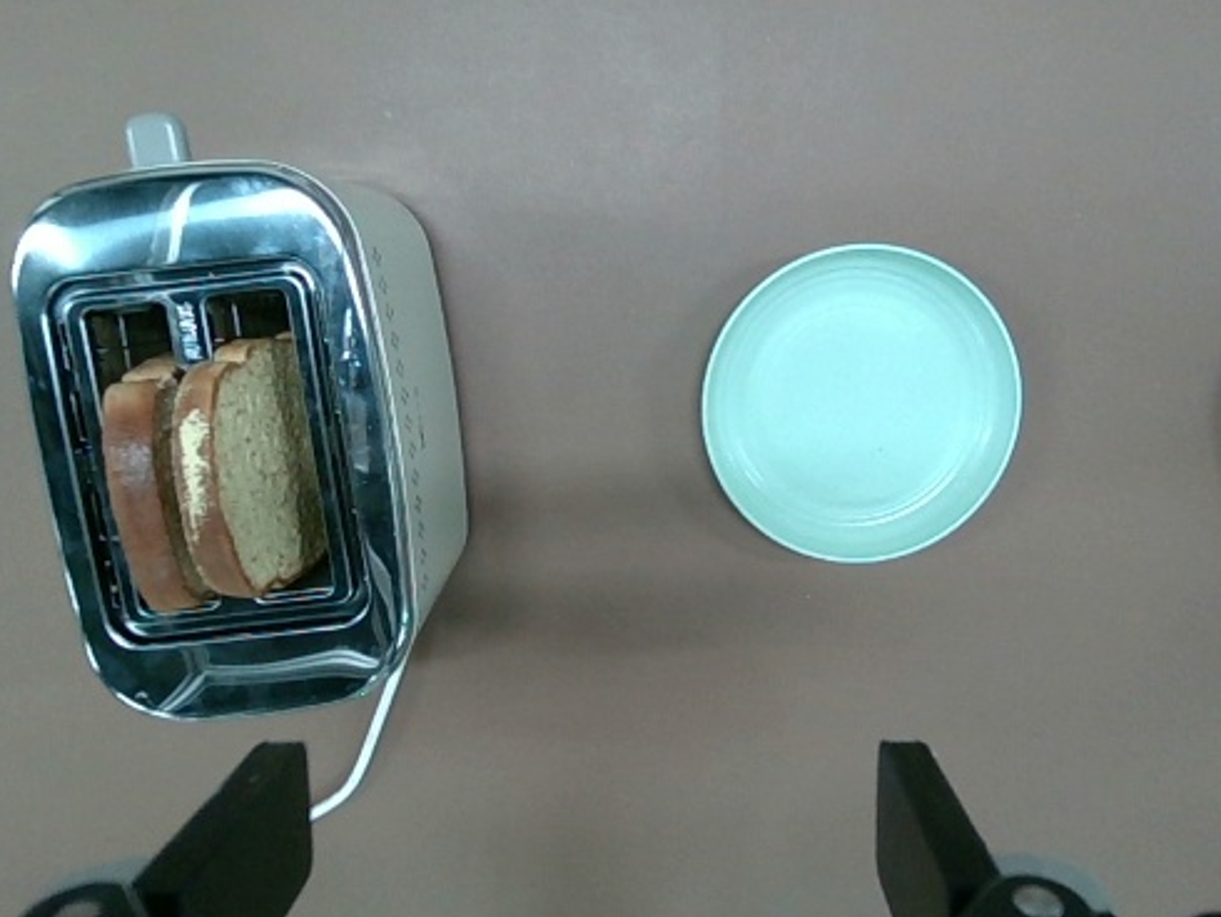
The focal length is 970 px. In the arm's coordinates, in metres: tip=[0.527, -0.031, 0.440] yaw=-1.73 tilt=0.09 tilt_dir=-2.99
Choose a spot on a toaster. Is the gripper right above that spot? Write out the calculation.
Toaster: pixel (178, 255)
Where the gripper would land: (622, 373)
Offset right in the picture ≈ -0.184 m
Offset up in the picture ≈ 0.082 m
Picture right, in the arm's axes = (cos(yaw), sin(yaw)) = (cos(-1.73), sin(-1.73)) = (-0.159, -0.987)
Picture up, in the arm's axes = (-sin(yaw), cos(yaw)) = (0.987, -0.159)
Move = offset right × picture right + offset up × picture up = -0.184 × (-0.159, -0.987) + 0.082 × (0.987, -0.159) = (0.110, 0.169) m
New position = tip + move = (0.527, -0.031) + (0.110, 0.169) = (0.637, 0.138) m
Length of the move = √(0.110² + 0.169²) = 0.202 m
Lined up (within 0.02 m)? 0.202 ≥ 0.02, so no
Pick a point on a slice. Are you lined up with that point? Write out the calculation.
Slice: pixel (242, 442)
Where the gripper would land: (622, 373)
Offset right in the picture ≈ -0.155 m
Offset up in the picture ≈ 0.006 m (measured parallel to the ground, though from here the point appears below the landing spot)
Picture right, in the arm's axes = (cos(yaw), sin(yaw)) = (cos(-1.73), sin(-1.73)) = (-0.159, -0.987)
Picture up, in the arm's axes = (-sin(yaw), cos(yaw)) = (0.987, -0.159)
Move = offset right × picture right + offset up × picture up = -0.155 × (-0.159, -0.987) + 0.006 × (0.987, -0.159) = (0.031, 0.152) m
New position = tip + move = (0.527, -0.031) + (0.031, 0.152) = (0.558, 0.121) m
Length of the move = √(0.031² + 0.152²) = 0.155 m
Lined up (within 0.02 m)? 0.155 ≥ 0.02, so no
